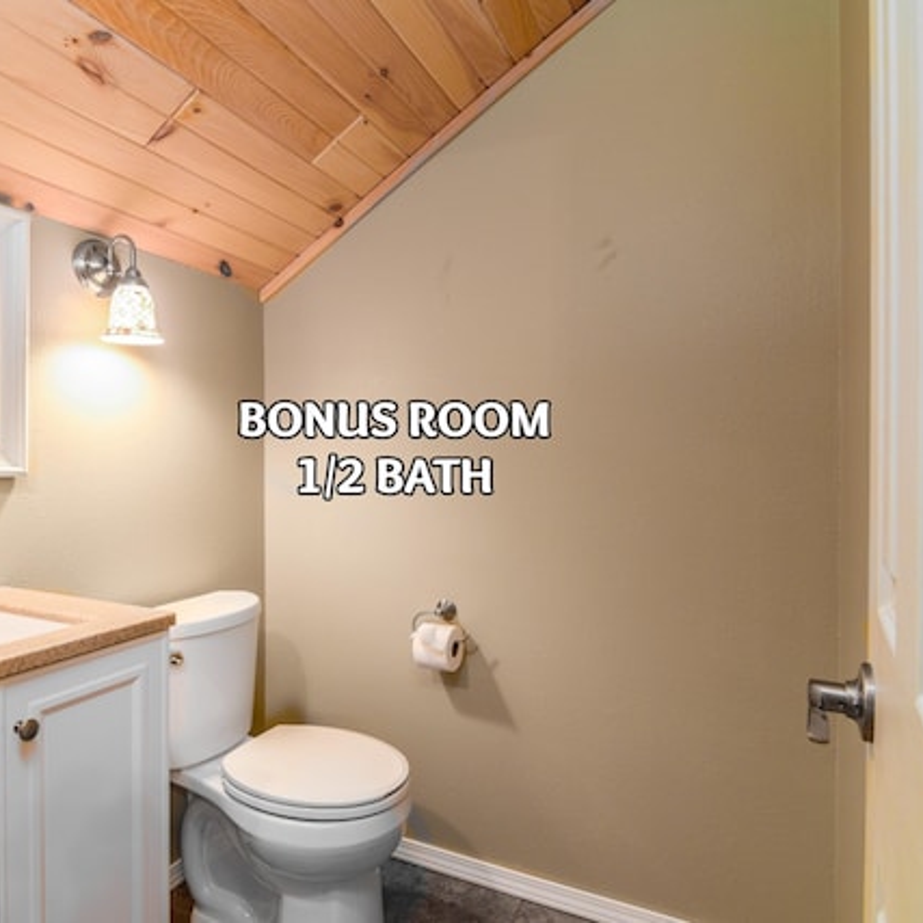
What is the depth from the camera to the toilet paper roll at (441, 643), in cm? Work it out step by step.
Edge pixels: (410, 646), (466, 646)
True size across the line of sight ≈ 15.7 cm
Apparent size = 466 - 410 = 56 px
Focal length ≈ 650 px
Depth = focal length * true size / apparent size = 650 * 15.7 / 56 = 182.2 cm
